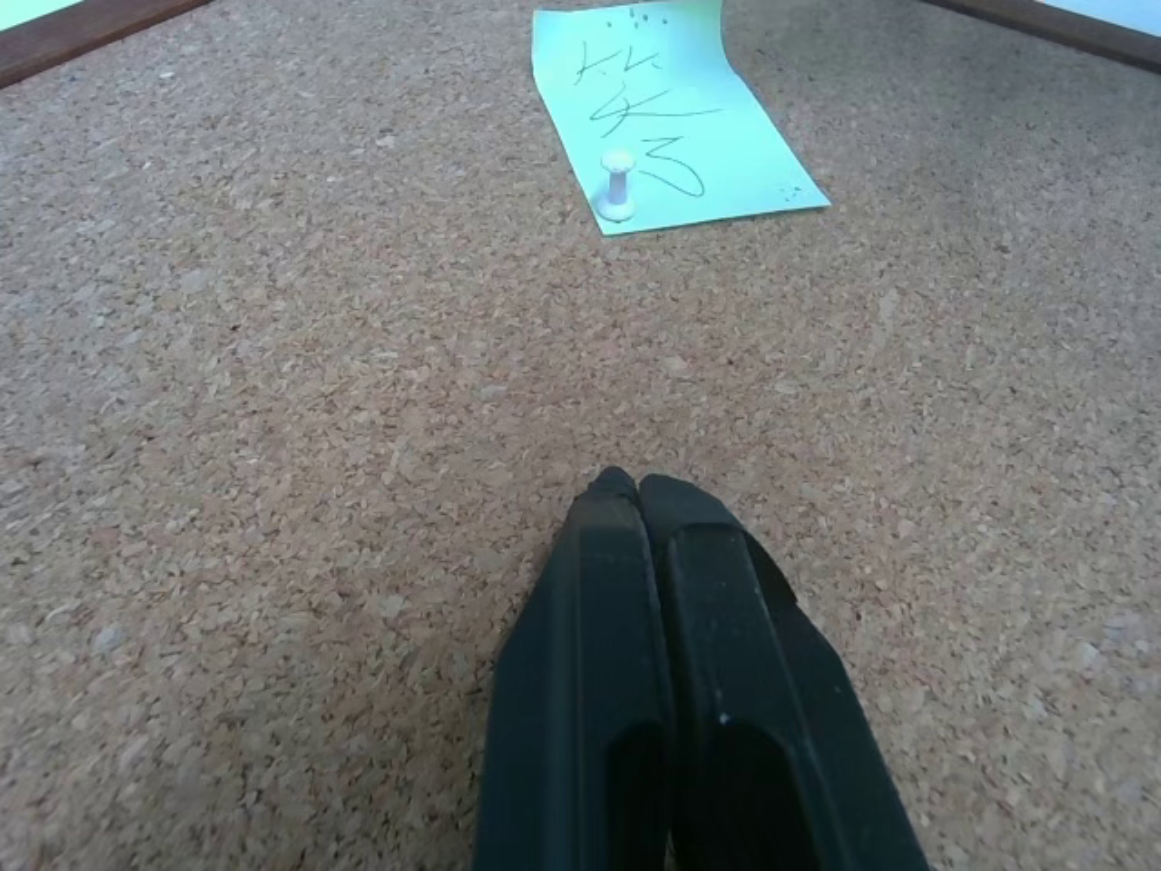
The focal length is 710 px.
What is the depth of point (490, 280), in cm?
13.2
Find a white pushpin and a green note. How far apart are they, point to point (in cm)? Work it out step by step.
White pushpin: at (614, 204), depth ≈ 14.6 cm
Green note: at (639, 80), depth ≈ 17.7 cm
Difference in the image plane ≈ 4.3 cm
Depth difference = 17.7 - 14.6 = 3.1 cm
Distance = sqrt(difference in the image plane^2 + depth difference^2) = sqrt(4.3^2 + 3.1^2) = 5.3 cm
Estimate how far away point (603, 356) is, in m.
0.123
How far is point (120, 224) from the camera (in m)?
0.134
